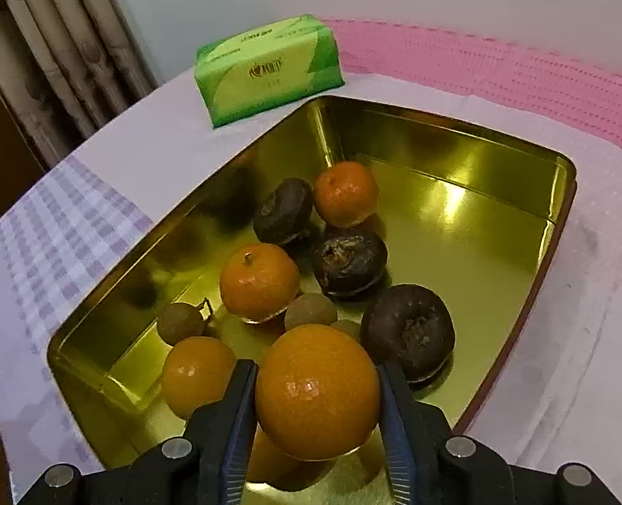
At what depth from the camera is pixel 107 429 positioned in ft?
0.503

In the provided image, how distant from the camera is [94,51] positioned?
0.932 metres

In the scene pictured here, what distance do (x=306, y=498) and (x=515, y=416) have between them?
3.68 inches

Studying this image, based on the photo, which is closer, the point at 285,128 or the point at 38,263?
the point at 285,128

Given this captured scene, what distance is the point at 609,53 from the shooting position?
11.15 inches

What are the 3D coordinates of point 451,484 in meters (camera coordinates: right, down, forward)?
(0.028, 0.046, 0.067)

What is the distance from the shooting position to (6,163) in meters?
0.924

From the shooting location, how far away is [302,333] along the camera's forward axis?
110 millimetres

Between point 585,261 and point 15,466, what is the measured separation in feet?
1.182

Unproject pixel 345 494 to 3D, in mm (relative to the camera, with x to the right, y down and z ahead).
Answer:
(14, 97, 140)

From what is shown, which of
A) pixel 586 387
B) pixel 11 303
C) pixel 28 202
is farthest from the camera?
pixel 28 202

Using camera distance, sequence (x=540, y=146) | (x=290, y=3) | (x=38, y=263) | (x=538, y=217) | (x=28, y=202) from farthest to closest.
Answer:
(x=290, y=3) → (x=28, y=202) → (x=38, y=263) → (x=538, y=217) → (x=540, y=146)

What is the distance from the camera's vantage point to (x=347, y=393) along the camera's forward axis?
0.314 ft

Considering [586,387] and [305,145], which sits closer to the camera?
[586,387]

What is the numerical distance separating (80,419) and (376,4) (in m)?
0.536

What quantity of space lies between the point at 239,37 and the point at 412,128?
23.3 cm

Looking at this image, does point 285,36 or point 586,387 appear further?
point 285,36

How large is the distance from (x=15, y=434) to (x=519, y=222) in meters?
0.341

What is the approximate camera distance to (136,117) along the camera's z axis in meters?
0.457

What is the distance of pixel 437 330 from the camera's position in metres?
0.155

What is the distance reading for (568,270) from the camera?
0.591 ft

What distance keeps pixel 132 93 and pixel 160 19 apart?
12.72 inches

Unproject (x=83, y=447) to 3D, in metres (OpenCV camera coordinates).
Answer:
(-0.128, 0.107, 0.178)
